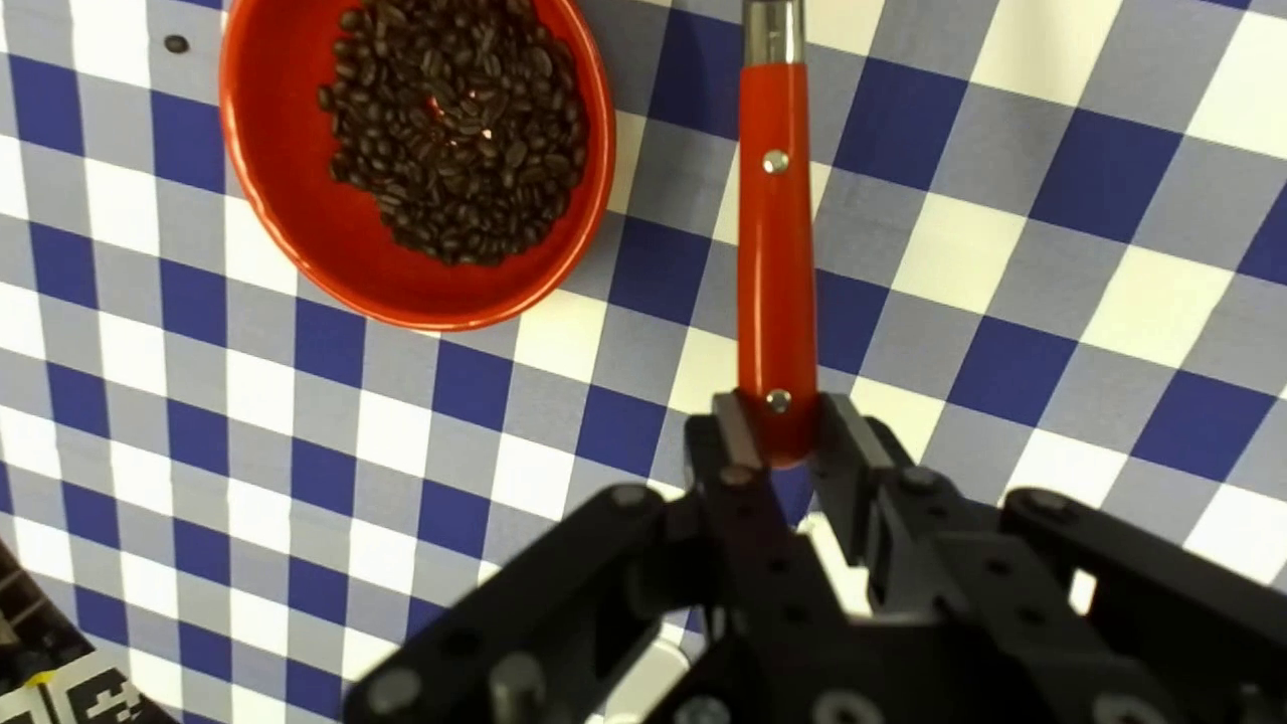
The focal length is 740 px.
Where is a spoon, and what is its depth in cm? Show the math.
Position in the image: (774, 252)
Endpoints: (738, 234), (812, 232)
Apparent size = √((812 - 738)² + (234 - 232)²) = 74 px
Real size ≈ 1.6 cm
Distance from the camera = focal length × real size / apparent size = 740 × 1.6 / 74 = 16.0 cm
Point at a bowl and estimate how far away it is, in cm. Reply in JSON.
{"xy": [278, 150], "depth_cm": 31.5}
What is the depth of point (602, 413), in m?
0.37
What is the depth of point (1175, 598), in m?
0.10
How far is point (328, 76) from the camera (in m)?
0.32
